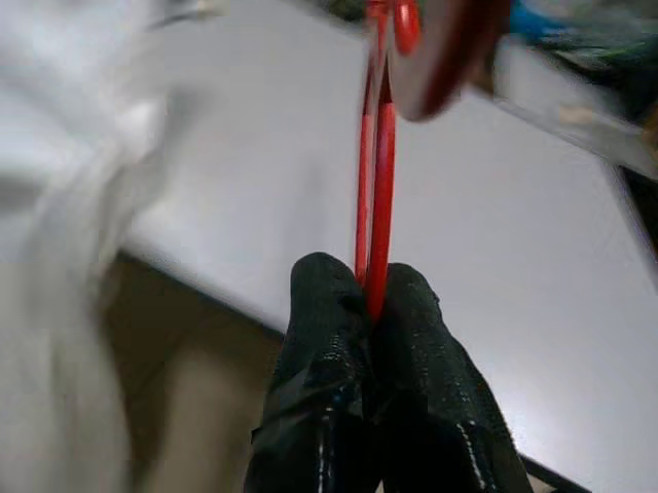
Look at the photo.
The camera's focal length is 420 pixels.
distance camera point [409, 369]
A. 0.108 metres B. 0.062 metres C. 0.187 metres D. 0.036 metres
B.
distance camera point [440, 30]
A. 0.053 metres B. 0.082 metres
A.
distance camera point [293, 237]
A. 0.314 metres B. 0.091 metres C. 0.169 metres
A.
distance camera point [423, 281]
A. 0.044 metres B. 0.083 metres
B.
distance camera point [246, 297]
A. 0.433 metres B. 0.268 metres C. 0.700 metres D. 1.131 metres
B.
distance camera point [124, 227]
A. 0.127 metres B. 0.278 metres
B.
